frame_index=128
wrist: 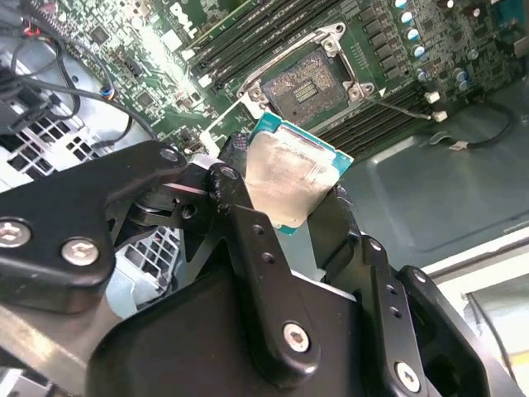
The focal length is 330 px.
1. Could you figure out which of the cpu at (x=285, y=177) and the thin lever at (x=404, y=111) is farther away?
the thin lever
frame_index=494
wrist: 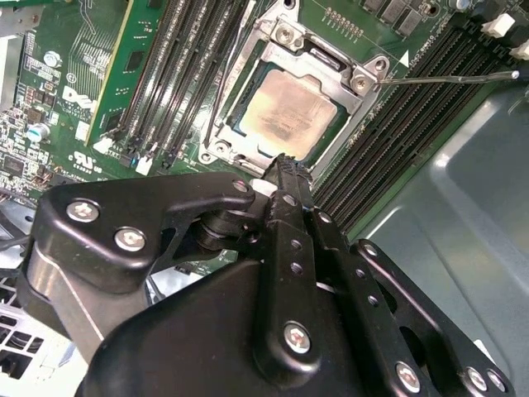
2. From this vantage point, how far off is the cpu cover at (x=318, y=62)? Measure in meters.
roughly 0.16 meters
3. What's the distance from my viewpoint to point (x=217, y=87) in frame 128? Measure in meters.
roughly 0.28 meters
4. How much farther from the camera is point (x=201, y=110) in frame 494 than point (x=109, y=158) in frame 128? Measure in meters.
0.09 meters
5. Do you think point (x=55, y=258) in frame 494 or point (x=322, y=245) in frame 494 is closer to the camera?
point (x=55, y=258) in frame 494
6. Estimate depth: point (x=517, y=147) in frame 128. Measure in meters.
roughly 0.23 meters
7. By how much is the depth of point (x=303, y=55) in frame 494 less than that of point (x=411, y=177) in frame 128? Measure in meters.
0.11 meters
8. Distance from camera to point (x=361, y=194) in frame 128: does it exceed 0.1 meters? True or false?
true
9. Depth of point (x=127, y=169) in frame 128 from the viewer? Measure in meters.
roughly 0.09 meters
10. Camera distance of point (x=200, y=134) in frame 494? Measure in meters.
roughly 0.19 meters
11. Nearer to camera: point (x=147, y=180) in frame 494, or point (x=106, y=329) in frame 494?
point (x=106, y=329) in frame 494
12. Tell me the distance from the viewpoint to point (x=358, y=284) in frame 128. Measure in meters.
roughly 0.10 meters
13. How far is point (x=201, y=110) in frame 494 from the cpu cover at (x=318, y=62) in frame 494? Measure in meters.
roughly 0.07 meters
